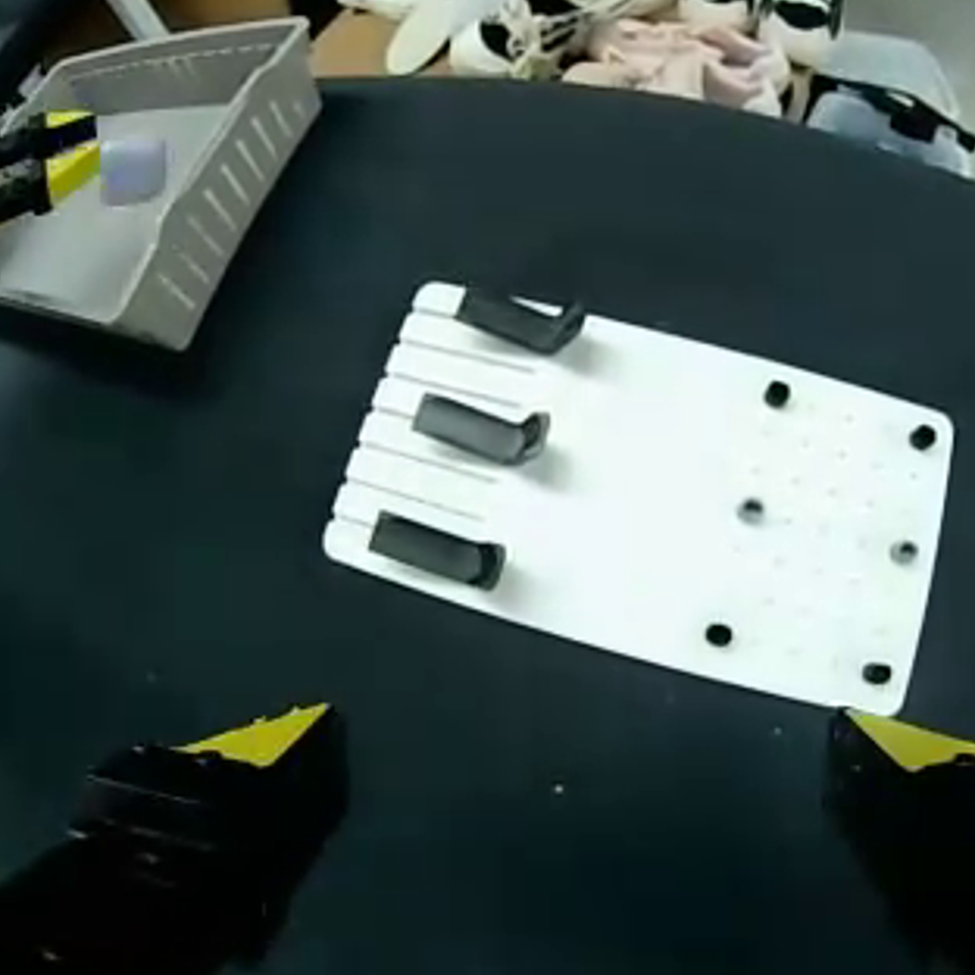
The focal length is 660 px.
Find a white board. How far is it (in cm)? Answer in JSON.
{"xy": [626, 526], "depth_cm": 31.0}
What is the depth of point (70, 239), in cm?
41.2
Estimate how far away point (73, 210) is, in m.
0.421
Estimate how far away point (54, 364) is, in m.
0.379
